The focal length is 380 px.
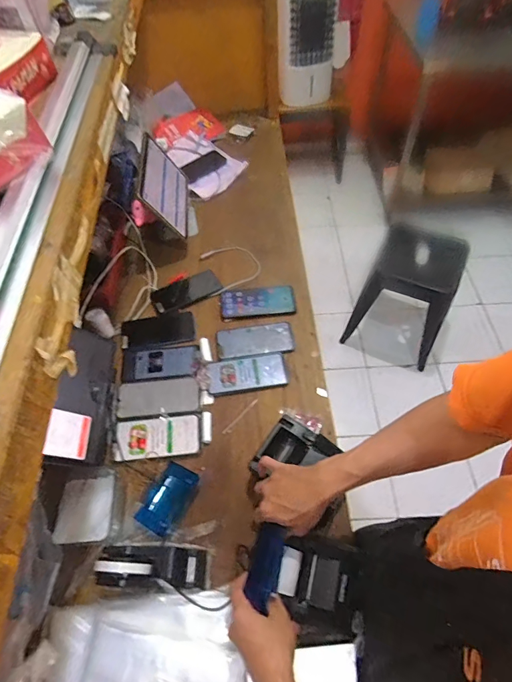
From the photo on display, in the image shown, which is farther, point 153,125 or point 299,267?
point 153,125

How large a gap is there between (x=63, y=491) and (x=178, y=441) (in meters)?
0.20

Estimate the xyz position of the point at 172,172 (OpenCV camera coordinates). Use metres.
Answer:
(-0.221, -0.444, 1.011)

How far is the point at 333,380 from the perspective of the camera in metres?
1.57

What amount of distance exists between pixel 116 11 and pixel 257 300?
2.238 feet

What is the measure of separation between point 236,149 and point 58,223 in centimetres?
83.7

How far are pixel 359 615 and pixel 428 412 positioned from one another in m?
0.29

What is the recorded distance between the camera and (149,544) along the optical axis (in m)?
0.62

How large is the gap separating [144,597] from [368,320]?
1.39 meters

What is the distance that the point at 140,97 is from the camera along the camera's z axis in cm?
118.5

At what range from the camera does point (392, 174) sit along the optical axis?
176.3 centimetres

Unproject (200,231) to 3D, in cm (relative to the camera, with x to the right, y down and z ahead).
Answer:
(-14.6, -28.6, 100.7)

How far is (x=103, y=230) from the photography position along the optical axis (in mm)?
889

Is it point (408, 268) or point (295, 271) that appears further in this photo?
point (408, 268)

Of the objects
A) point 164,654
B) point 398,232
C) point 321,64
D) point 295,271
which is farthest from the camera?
point 321,64

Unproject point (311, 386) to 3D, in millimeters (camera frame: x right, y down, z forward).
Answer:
(111, 92, 771)

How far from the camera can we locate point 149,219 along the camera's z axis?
1002 mm

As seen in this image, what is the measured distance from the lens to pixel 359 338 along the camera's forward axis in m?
1.68

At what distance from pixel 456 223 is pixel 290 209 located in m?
1.24

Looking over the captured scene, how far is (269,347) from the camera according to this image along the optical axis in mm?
817

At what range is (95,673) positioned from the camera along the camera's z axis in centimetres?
51.5

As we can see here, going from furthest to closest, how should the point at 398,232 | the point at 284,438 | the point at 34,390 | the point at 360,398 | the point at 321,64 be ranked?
the point at 321,64 > the point at 360,398 > the point at 398,232 > the point at 284,438 > the point at 34,390

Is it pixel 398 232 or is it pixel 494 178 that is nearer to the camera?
pixel 398 232
